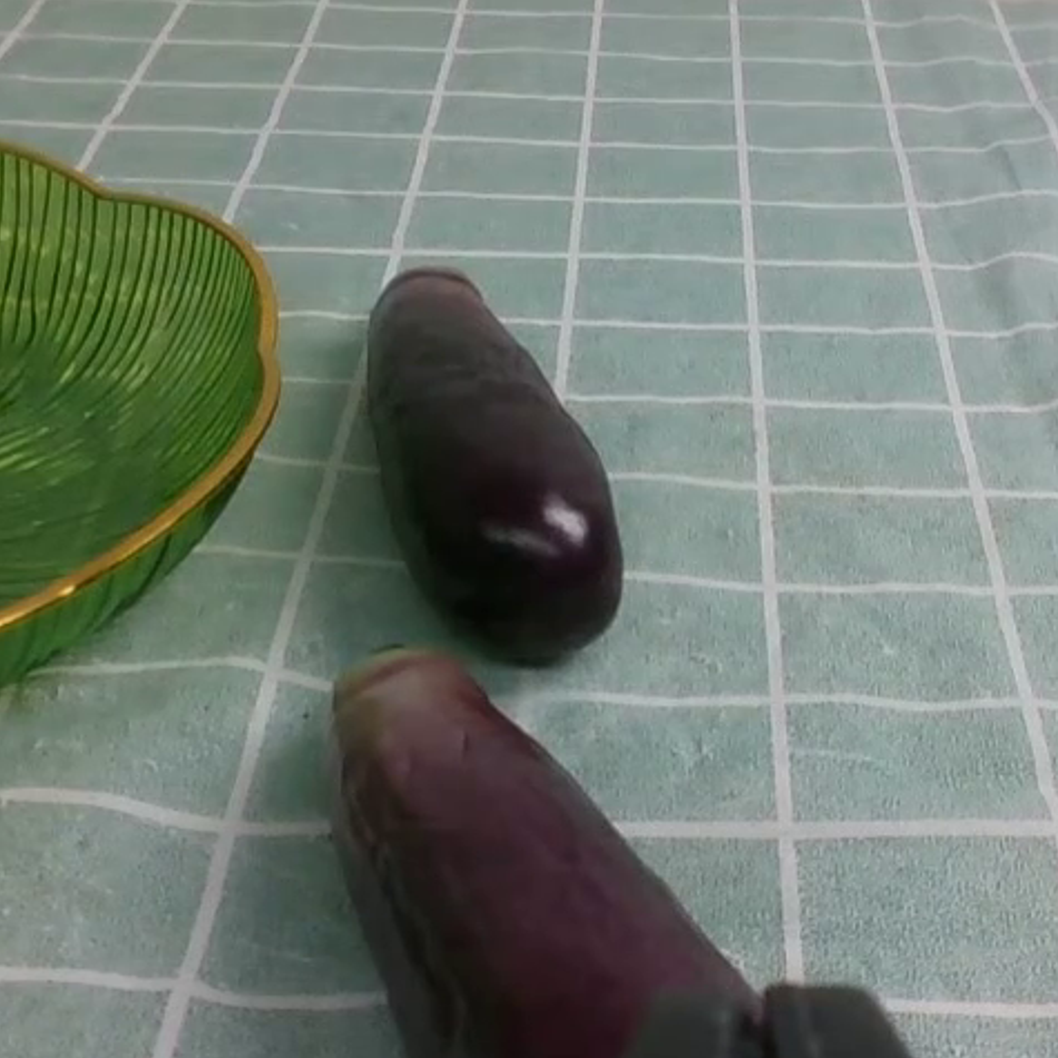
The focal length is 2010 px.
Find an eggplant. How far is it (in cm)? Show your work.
Pixel: (491, 471)
Edges: (388, 513), (573, 420)
Apparent span = √((573 − 388)² + (513 − 420)²) = 207 px
Real span ≈ 4.0 cm
Distance = focal length × real span ÷ apparent span = 2010 × 4.0 ÷ 207 = 38.8 cm
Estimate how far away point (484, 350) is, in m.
0.423
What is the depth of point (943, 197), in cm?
58.8
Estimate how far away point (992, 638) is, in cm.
40.2
